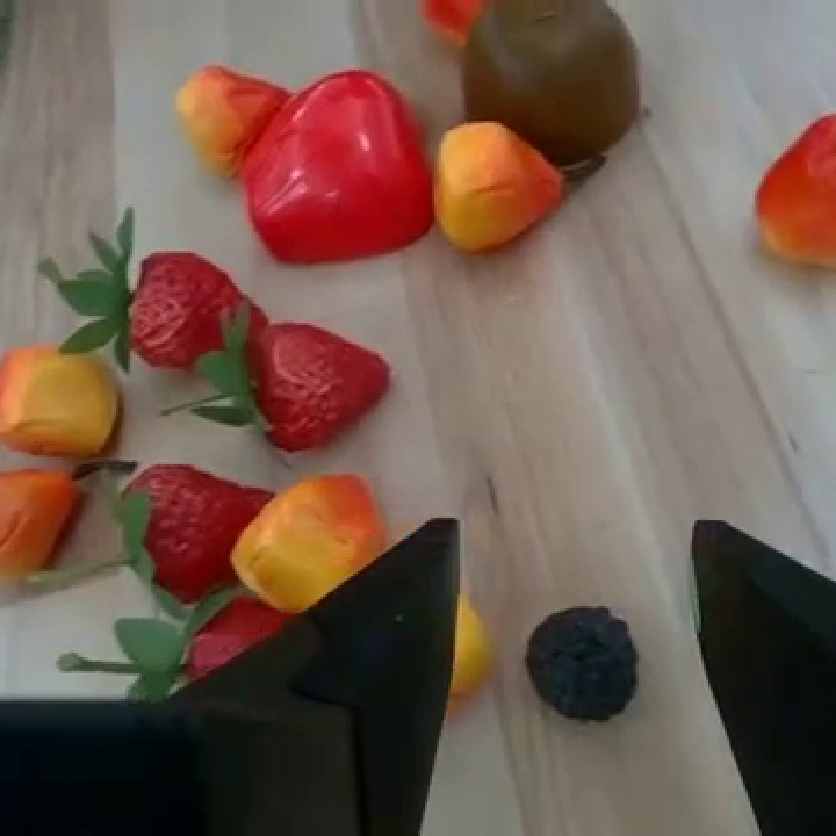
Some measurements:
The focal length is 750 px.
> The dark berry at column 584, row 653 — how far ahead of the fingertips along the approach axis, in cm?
2.5 cm
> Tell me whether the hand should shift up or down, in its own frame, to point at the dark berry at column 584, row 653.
down
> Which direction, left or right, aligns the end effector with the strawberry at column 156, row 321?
left
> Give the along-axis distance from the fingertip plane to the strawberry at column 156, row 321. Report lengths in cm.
9.2 cm
